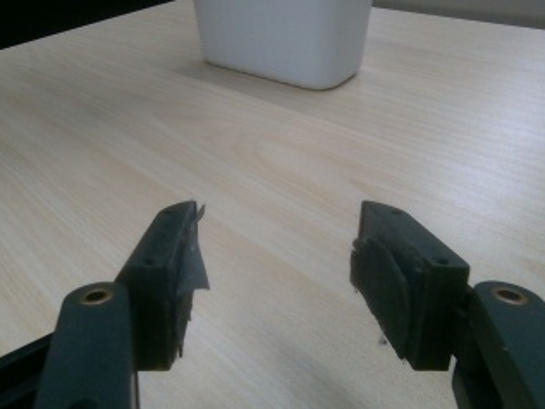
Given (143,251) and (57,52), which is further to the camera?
(57,52)

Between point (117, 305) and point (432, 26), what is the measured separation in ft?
1.487

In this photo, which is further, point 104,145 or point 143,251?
point 104,145

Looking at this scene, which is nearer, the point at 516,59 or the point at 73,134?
the point at 73,134

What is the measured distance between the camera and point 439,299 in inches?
2.89

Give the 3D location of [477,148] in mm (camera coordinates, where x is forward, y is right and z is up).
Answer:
(235, 123, 34)

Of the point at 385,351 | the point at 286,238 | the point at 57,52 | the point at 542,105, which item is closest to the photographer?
the point at 385,351

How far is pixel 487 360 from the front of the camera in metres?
0.062

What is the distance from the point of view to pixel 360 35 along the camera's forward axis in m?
0.290

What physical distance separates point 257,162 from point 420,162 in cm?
9.6

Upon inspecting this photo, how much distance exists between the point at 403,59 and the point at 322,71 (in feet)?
0.347

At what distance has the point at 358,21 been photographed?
279 millimetres

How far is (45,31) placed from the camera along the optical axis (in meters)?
0.531

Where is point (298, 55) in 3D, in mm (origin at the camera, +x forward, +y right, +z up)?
(283, 19, 112)

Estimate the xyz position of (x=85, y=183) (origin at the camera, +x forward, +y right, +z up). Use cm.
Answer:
(21.3, -11.1, 1.3)

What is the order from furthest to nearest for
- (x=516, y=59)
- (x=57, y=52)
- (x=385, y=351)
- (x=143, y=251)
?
(x=57, y=52) → (x=516, y=59) → (x=385, y=351) → (x=143, y=251)

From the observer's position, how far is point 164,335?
0.233ft

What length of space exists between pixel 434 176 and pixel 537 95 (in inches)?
5.62

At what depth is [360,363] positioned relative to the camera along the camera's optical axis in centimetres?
13.3

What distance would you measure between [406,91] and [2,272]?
0.289 m

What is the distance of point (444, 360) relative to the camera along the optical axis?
7.7cm

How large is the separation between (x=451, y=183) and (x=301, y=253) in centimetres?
9.8

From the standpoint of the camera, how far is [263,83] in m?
0.312
